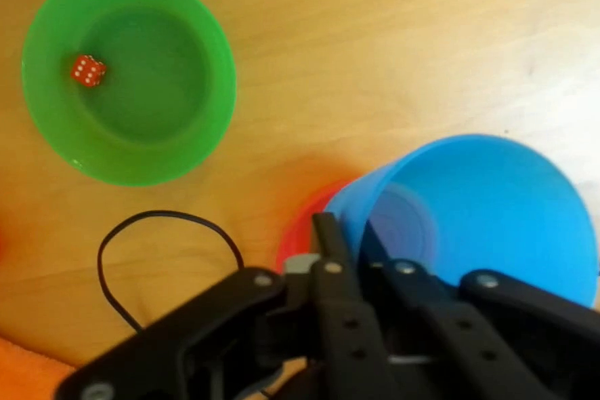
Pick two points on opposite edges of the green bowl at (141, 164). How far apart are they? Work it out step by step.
Actual size ≈ 12.0 cm
Edges: (21, 77), (236, 77)
Apparent size = 236 - 21 = 215 px
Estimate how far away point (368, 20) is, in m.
0.31
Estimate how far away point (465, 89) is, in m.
0.33
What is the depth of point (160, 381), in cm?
8.8
